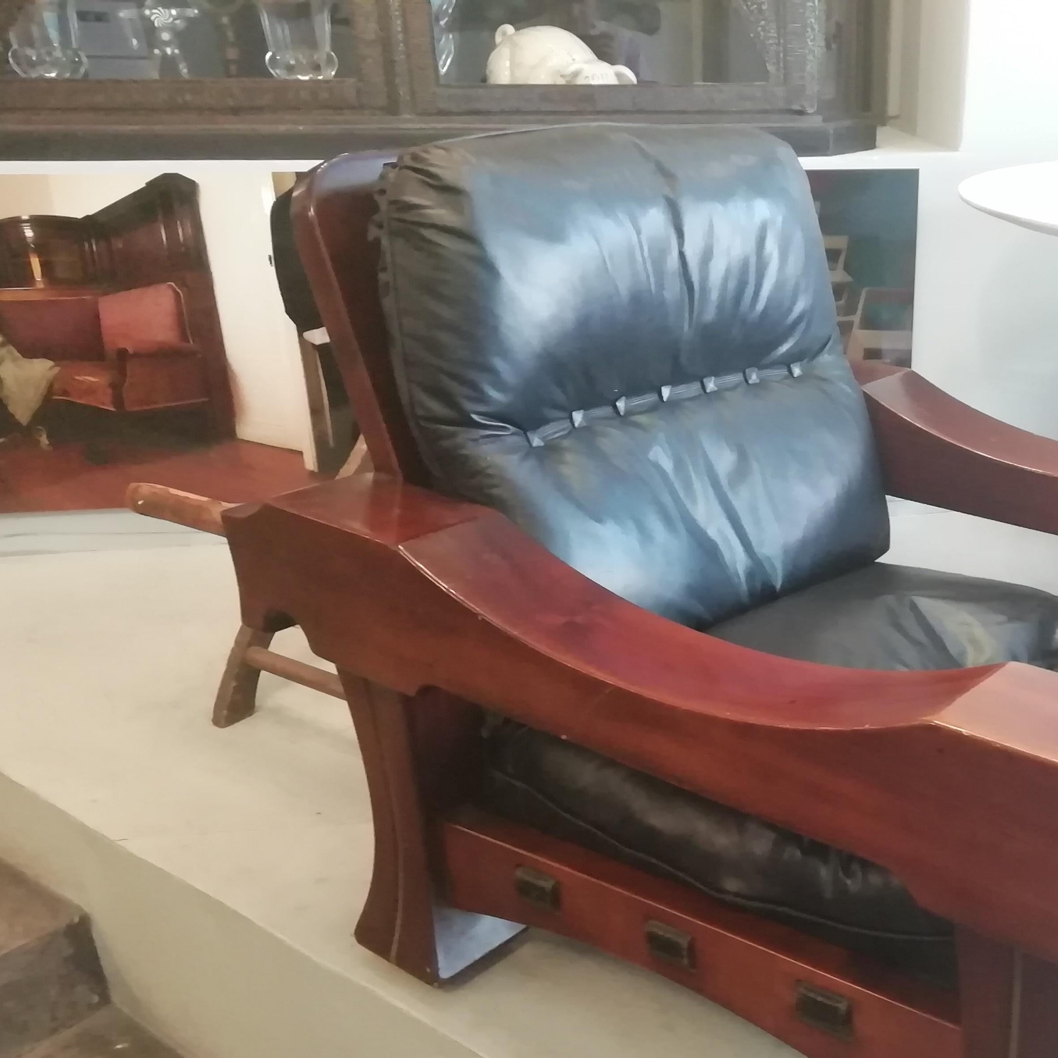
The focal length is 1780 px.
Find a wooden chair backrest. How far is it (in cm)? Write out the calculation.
Pixel: (356, 299)
Opposite edges: (327, 162), (393, 477)
Size in the image = sqrt((393 - 327)^2 + (477 - 162)^2) = 322 px
Actual size: about 29.6 cm
Distance = focal length * actual size / size in the image = 1780 * 29.6 / 322 = 163.6 cm
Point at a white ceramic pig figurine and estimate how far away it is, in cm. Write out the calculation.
Pixel: (551, 60)
Opposite edges: (491, 52), (634, 75)
Size in the image = sqrt((634 - 491)^2 + (75 - 52)^2) = 145 px
Actual size: about 22.8 cm
Distance = focal length * actual size / size in the image = 1780 * 22.8 / 145 = 279.9 cm
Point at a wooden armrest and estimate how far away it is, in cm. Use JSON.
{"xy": [864, 754], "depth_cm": 128.6}
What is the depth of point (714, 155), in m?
1.85
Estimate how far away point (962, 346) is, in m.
3.01
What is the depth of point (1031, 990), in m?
1.32
